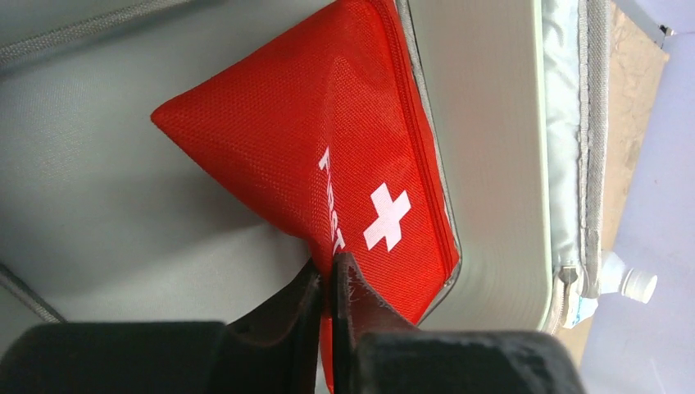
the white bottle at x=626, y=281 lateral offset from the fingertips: Right: 26.8 centimetres.
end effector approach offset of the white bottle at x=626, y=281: 8.5 centimetres.
